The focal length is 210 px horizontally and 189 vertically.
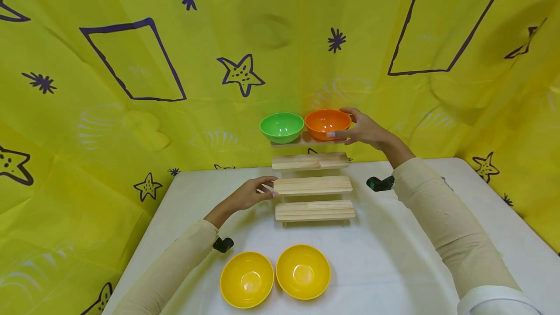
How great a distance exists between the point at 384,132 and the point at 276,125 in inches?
10.04

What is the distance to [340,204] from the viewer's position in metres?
0.530

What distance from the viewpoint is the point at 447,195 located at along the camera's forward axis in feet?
1.082

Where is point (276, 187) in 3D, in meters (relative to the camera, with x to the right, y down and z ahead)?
(0.000, 0.086, 0.543)

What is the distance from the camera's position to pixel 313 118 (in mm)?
550

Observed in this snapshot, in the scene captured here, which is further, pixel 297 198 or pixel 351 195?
pixel 297 198

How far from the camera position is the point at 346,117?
519 mm

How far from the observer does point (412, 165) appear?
0.372 metres

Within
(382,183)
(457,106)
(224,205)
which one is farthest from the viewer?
(457,106)

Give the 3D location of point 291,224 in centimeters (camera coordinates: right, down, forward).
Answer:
(4.0, 19.8, 55.4)

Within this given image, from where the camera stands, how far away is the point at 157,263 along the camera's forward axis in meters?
0.365

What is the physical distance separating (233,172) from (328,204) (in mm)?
356

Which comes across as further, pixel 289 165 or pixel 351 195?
pixel 351 195

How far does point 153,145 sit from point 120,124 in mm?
111

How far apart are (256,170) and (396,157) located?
1.472 feet

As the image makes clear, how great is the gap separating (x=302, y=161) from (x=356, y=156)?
0.240m

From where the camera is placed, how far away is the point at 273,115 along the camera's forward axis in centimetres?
53.0

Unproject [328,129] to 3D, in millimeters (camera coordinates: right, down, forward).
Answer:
(136, -83, 538)

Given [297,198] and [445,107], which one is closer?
[445,107]

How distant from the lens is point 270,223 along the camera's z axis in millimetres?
573

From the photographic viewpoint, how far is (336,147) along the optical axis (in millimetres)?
670

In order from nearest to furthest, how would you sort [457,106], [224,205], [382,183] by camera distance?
[382,183], [224,205], [457,106]

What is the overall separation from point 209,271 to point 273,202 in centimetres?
24.8
